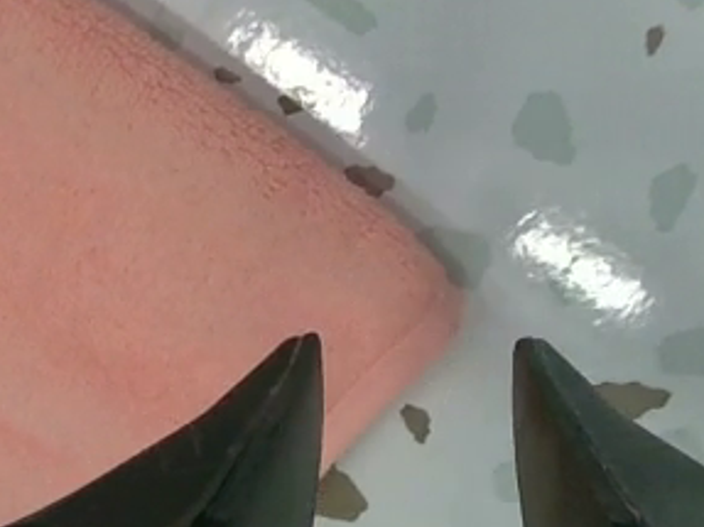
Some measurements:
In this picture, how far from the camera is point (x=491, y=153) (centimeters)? 18.4 cm
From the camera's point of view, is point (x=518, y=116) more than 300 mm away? No
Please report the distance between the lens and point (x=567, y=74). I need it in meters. 0.175 m
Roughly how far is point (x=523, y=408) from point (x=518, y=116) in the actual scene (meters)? 0.069 m
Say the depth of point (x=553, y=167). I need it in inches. 7.2 in
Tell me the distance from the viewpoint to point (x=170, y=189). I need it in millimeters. 198 mm
